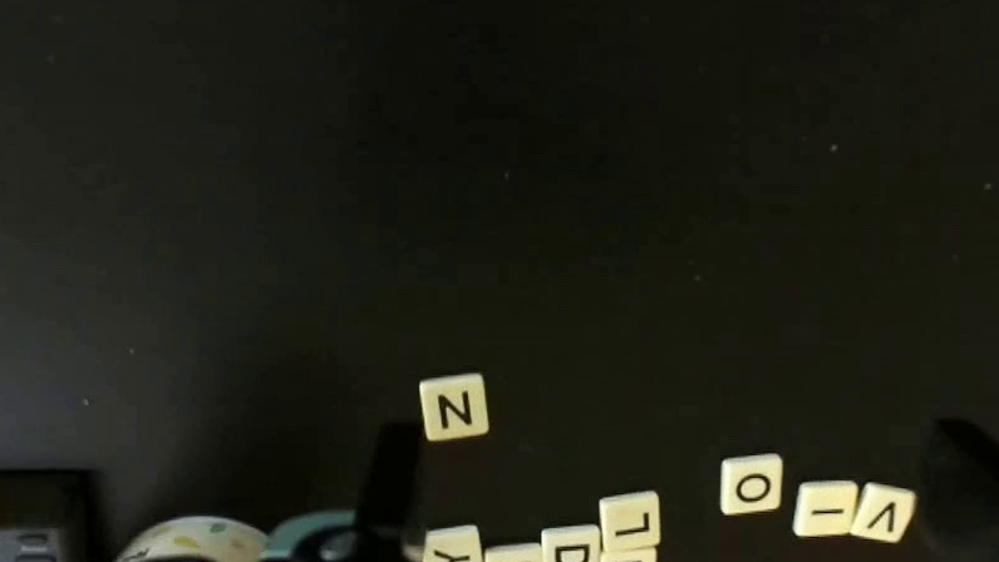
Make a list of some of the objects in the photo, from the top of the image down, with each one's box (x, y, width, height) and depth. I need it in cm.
- white letter tile: [419, 374, 70, 68], 27.8 cm
- white letter tile: [720, 454, 63, 62], 29.7 cm
- white letter tile: [793, 480, 67, 57], 30.4 cm
- white letter tile: [599, 490, 61, 62], 29.8 cm

